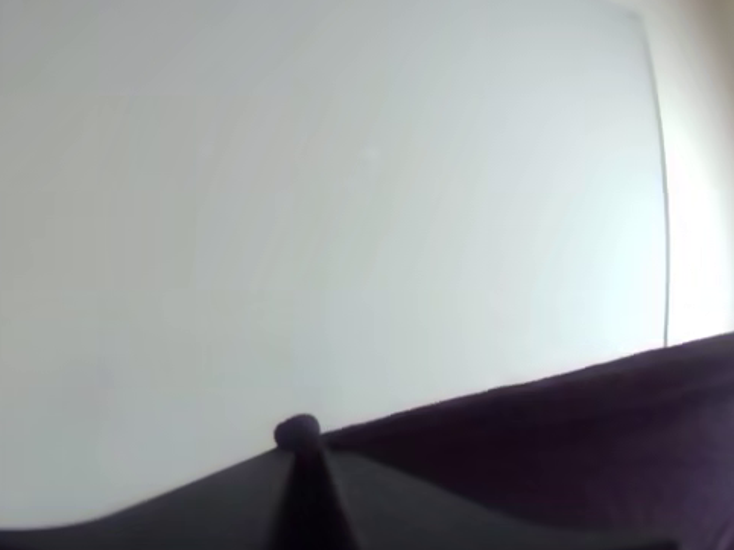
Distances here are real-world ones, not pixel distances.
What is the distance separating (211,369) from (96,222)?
0.796ft

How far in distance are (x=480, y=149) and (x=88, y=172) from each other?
56.8 cm

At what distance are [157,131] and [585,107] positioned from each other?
0.741m

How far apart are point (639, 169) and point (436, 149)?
49.6 centimetres

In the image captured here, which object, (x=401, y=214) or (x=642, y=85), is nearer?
(x=401, y=214)

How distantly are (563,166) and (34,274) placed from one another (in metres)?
0.839

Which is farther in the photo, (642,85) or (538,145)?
(642,85)

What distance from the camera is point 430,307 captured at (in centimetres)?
77.8

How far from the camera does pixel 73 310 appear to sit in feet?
1.889

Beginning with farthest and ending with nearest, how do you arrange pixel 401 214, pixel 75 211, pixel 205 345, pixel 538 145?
pixel 538 145, pixel 401 214, pixel 205 345, pixel 75 211

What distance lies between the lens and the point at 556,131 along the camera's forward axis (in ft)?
2.823

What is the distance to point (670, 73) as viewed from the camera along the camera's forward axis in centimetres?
100.7

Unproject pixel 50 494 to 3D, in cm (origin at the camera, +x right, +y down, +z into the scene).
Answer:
(-42.4, 29.4, 56.9)

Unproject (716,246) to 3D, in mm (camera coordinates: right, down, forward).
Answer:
(888, -91, 1112)

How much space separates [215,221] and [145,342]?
0.179m

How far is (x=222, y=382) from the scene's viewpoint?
66.0 centimetres

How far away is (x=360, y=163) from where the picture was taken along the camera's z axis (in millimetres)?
718

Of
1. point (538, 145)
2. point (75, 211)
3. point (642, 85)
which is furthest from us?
point (642, 85)

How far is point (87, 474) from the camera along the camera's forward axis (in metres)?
0.590

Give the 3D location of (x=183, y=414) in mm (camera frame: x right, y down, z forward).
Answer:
(-240, 182, 641)

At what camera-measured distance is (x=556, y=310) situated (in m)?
0.883

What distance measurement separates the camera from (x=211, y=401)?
65.6cm

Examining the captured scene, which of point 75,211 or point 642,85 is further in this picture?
point 642,85
